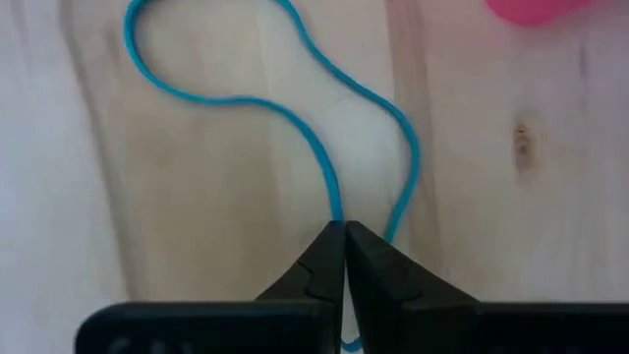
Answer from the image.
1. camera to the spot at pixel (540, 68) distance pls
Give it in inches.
4.0 inches
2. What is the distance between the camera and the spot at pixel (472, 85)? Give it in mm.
97 millimeters
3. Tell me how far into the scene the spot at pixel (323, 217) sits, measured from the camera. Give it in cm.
9.9 centimeters
